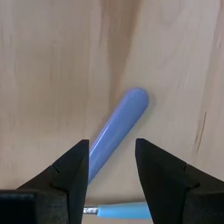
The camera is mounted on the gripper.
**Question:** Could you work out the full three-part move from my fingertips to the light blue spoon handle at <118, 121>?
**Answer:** 0.005 m right, 0.002 m up, 0.034 m forward.

